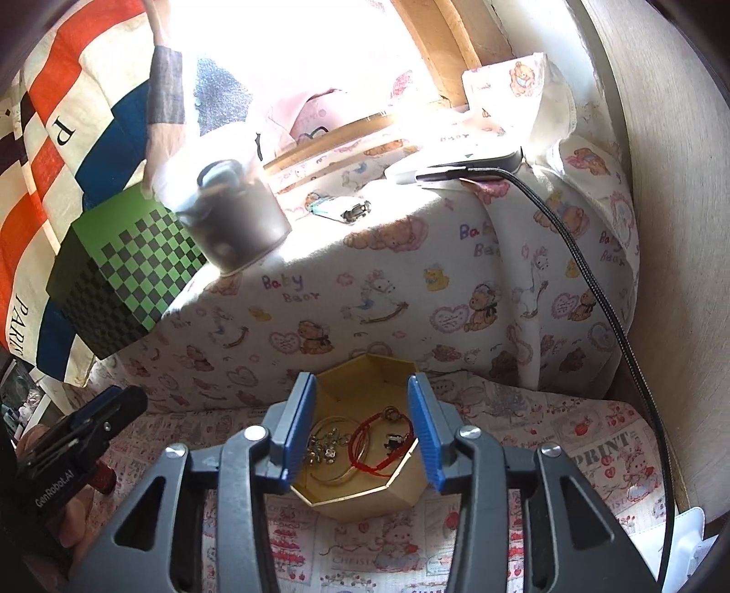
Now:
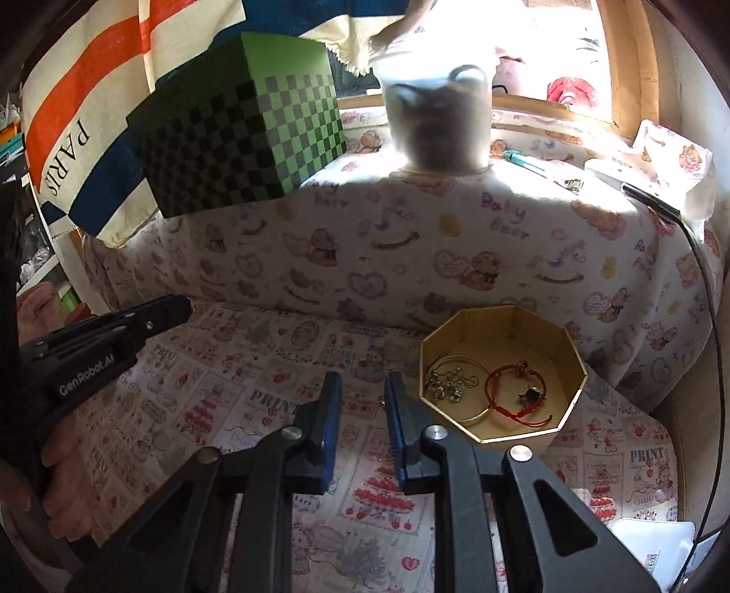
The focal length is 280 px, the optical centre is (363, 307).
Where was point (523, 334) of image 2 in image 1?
[390, 376]
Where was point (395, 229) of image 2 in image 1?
[229, 329]
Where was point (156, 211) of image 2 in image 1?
[94, 356]
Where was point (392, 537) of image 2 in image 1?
[291, 586]
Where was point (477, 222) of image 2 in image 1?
[274, 302]
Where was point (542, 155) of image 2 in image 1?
[357, 185]
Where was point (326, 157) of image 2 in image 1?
[182, 279]
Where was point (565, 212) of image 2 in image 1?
[341, 254]
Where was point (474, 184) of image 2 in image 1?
[255, 271]
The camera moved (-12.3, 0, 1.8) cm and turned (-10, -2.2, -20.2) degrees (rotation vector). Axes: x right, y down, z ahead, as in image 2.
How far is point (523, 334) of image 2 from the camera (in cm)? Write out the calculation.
In image 1: (390, 376)
Lens distortion: too large to triangulate
Estimated depth ≈ 21.5 cm
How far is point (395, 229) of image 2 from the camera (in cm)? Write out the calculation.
In image 1: (229, 329)
Lens distortion: too large to triangulate
Estimated depth ≈ 20.2 cm
